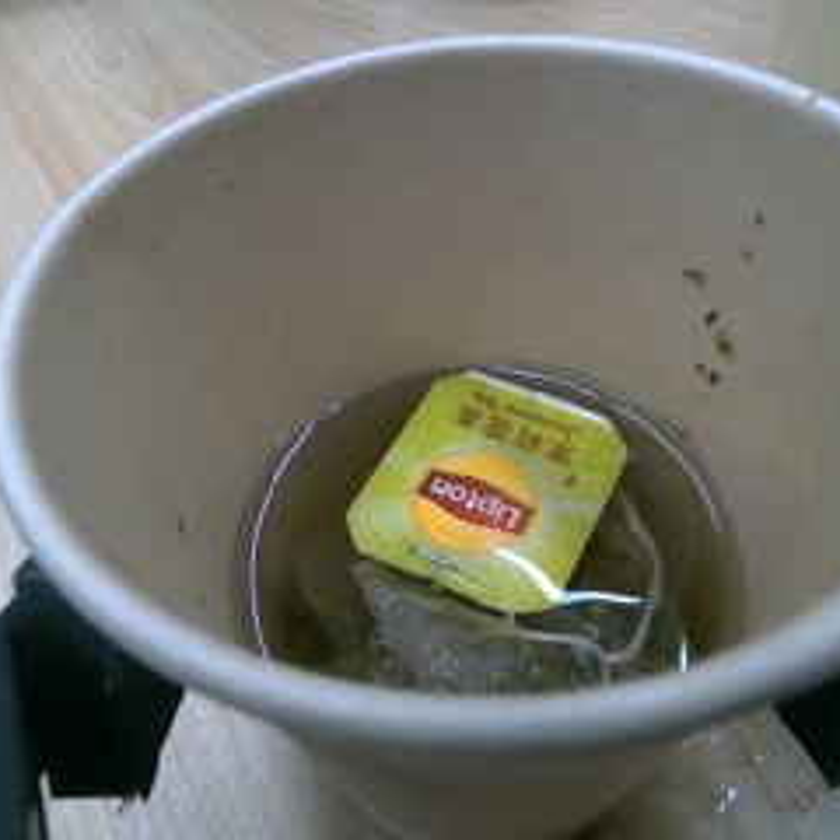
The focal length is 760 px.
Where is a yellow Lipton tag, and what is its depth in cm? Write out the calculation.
Location: (477, 505)
Edge pixels: (394, 448), (591, 530)
Size in pixels = √((591 − 394)² + (530 − 448)²) = 213 px
Actual size ≈ 2.2 cm
Distance from the camera = focal length × actual size / size in pixels = 760 × 2.2 / 213 = 7.8 cm
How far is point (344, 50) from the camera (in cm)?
27.2
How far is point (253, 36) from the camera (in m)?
0.29
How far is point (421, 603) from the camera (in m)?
0.07
